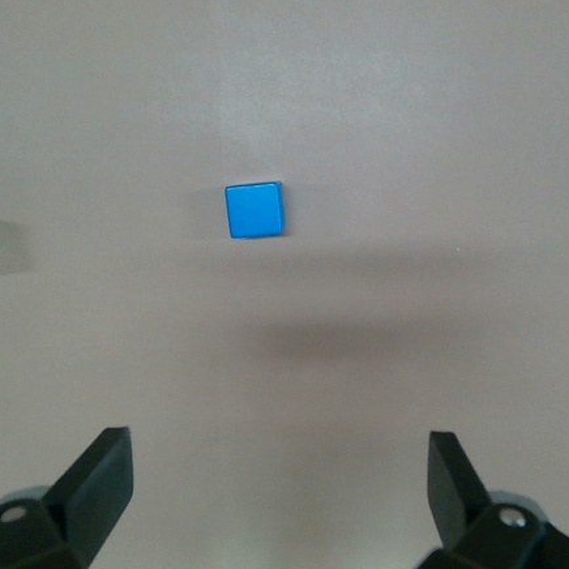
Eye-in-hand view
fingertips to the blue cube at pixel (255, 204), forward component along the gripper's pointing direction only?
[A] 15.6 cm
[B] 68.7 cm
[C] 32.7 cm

[C]

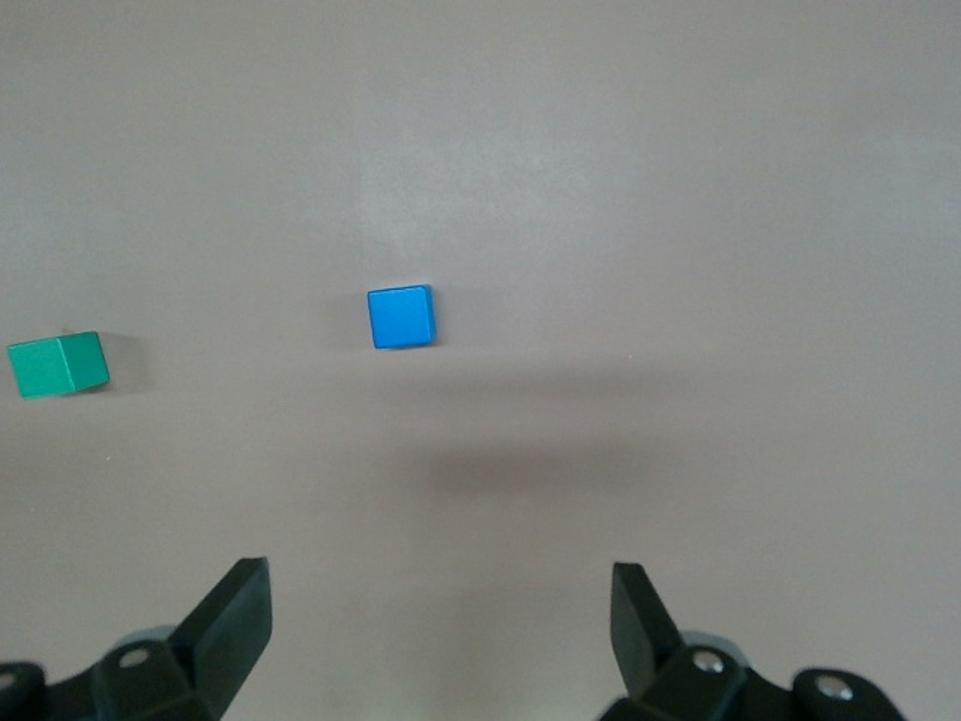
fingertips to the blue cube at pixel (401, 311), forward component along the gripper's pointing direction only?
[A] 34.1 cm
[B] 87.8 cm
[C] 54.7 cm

[A]

